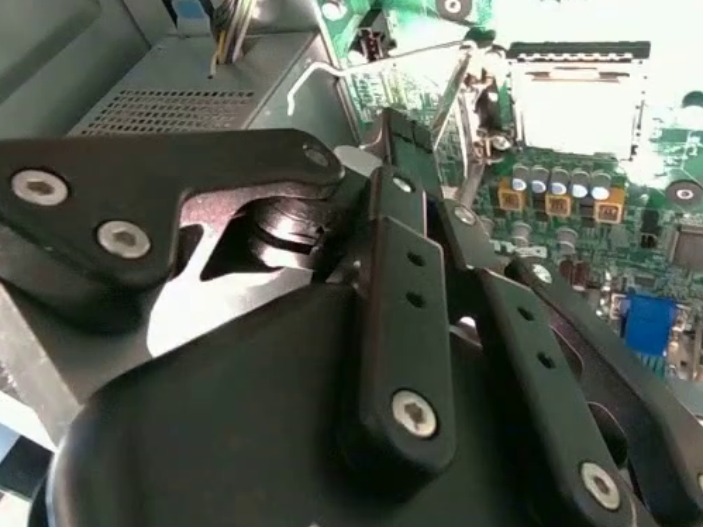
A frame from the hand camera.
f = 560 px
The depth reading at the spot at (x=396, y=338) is 79 mm.
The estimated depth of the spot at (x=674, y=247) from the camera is 216 mm.
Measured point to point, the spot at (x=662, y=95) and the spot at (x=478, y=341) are 119 mm apart.
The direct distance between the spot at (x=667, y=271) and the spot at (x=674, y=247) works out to 17 mm.
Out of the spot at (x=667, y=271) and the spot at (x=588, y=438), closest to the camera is the spot at (x=588, y=438).
